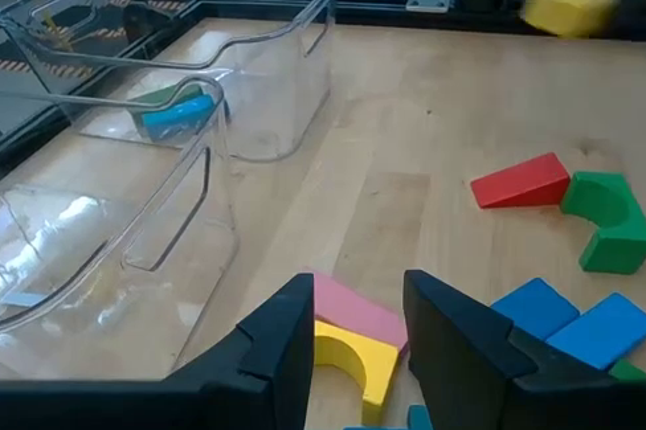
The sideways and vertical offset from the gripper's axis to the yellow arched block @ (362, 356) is 1 centimetre right and 7 centimetres down.
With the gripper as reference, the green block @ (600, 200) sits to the right.
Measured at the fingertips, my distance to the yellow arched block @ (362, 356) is 9 centimetres.
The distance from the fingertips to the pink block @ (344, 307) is 12 centimetres.
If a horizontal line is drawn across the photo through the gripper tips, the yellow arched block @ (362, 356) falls below it.
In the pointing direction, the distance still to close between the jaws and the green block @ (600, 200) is 16 centimetres.
